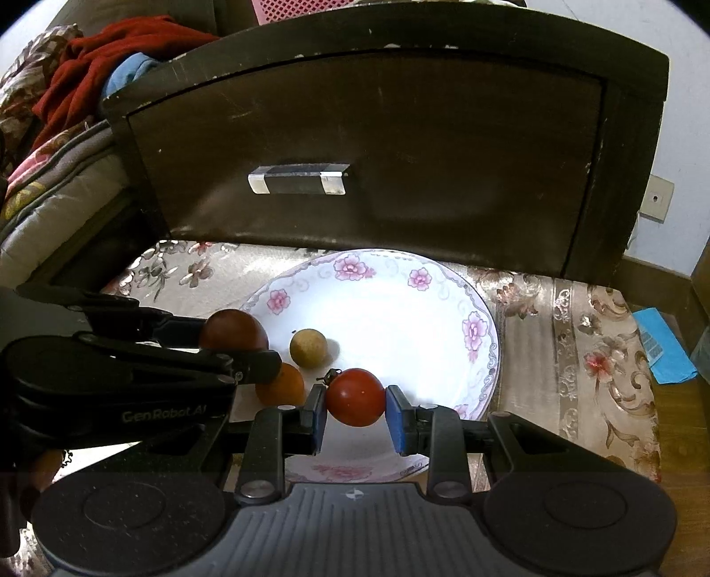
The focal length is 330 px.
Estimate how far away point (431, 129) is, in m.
0.199
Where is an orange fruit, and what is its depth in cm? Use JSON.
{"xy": [282, 384], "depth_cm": 19.0}
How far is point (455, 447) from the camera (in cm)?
7.2
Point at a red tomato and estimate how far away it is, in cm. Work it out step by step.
Position in the image: (355, 397)
Edges: (353, 368), (354, 427)
Apparent size = √((354 − 353)² + (427 − 368)²) = 59 px
True size ≈ 2.5 cm
Distance = focal length × true size / apparent size = 330 × 2.5 / 59 = 14.0 cm
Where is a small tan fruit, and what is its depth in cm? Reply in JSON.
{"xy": [309, 347], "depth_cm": 21.2}
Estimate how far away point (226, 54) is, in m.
0.190
